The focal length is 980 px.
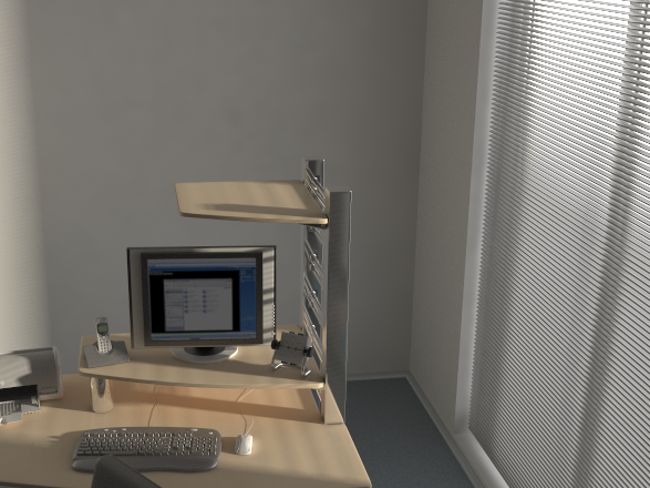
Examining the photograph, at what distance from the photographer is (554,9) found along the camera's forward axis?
392 centimetres

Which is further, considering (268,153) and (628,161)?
(268,153)

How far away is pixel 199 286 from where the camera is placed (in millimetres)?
3442

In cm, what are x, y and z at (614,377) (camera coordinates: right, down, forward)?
(96, 44, 327)

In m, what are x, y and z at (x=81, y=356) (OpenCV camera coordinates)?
(-0.88, 0.41, 3.53)

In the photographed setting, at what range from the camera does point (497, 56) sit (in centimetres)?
421

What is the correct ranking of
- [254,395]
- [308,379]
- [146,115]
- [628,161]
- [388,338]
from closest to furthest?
[628,161] → [308,379] → [254,395] → [146,115] → [388,338]

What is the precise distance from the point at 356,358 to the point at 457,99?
165cm

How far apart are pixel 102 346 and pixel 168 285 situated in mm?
338

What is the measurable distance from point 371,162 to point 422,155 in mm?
267

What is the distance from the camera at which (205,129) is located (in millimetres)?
4911

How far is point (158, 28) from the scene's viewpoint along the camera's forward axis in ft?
15.5

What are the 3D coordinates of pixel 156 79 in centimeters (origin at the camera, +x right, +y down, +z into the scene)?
(-82, -80, 479)

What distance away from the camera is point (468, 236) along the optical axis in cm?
448

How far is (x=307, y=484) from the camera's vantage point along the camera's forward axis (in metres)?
3.03

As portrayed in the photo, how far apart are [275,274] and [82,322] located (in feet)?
6.47

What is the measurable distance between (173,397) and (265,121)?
72.1 inches

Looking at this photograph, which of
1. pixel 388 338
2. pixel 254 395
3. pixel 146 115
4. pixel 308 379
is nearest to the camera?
pixel 308 379

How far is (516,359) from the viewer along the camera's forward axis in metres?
4.13

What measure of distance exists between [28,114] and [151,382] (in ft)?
6.38

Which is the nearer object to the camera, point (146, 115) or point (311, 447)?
point (311, 447)

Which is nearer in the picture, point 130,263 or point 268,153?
point 130,263

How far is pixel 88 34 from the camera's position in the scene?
4.67 metres
